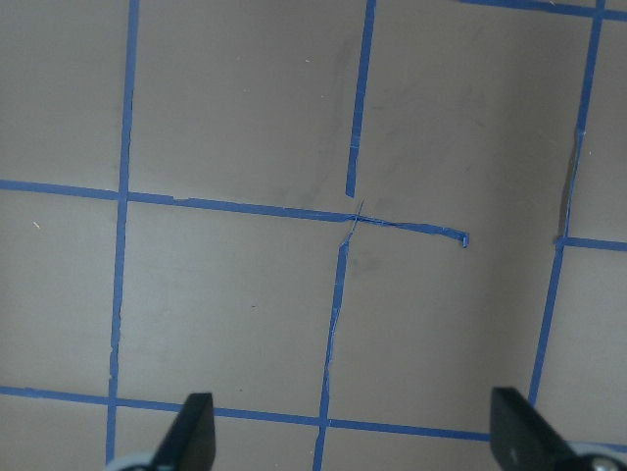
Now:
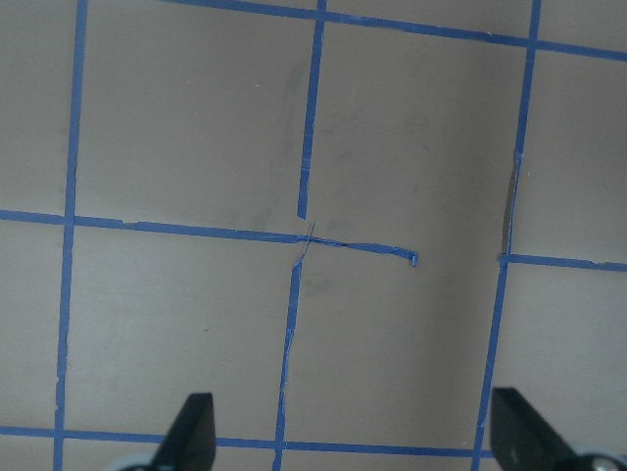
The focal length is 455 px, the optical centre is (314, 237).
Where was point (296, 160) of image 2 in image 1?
[345, 137]
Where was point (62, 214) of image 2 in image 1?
[116, 190]
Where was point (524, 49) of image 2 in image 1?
[590, 19]
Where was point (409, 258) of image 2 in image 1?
[460, 239]
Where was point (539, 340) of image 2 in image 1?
[595, 328]
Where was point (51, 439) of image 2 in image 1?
[105, 406]
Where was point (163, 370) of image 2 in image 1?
[211, 344]
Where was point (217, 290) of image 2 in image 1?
[264, 268]
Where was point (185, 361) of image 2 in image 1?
[232, 336]
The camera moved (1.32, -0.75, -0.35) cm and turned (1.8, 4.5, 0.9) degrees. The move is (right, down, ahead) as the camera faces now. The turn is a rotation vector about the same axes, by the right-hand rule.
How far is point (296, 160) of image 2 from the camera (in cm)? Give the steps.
In image 1: (345, 137)
Lens distortion: small
Without the rotation = (345, 137) rotated by (-1.8, -4.5, -0.9) degrees = (308, 152)
Shift in x = 308 - 296 = 12 px
Pixels from centre = 308 - 314 = -6 px
Depth = (focal length × move right - pixels from centre × move ahead) / shift = (455 × 1.32 - (-6) × (-0.35)) / 12 = (600.6 - 2.1) / 12 = 598.5 / 12 = 49.9 cm
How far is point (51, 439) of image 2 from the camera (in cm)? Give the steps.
In image 1: (105, 406)
Lens distortion: small
Without the rotation = (105, 406) rotated by (-1.8, -4.5, -0.9) degrees = (60, 434)
Shift in x = 60 - 51 = 9 px, too small to triangulate
Estimated depth ≈ 50.0 cm
